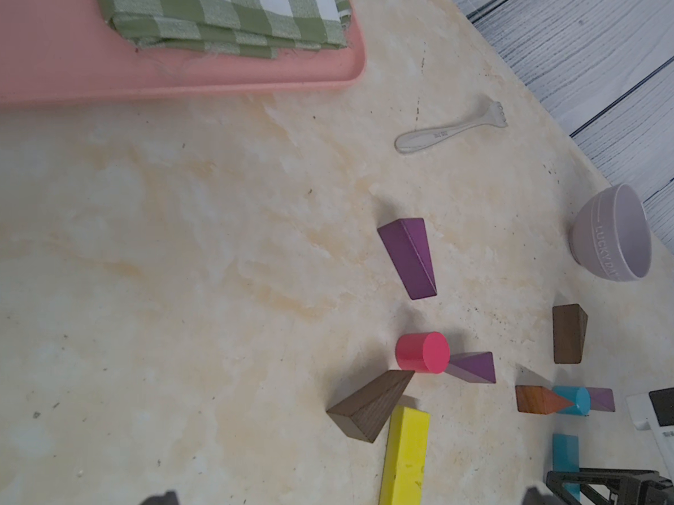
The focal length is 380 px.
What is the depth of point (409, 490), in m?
0.276
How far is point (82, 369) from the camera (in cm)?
18.6
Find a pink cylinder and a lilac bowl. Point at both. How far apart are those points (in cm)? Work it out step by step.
Pink cylinder: at (422, 352), depth ≈ 28.1 cm
Lilac bowl: at (611, 233), depth ≈ 43.9 cm
Offset in the image plane ≈ 27.4 cm
Depth offset = 43.9 − 28.1 = 15.8 cm
Straight-line distance = √(offset in the image plane² + depth offset²) = √(27.4² + 15.8²) = 31.6 cm
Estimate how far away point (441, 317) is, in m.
0.340
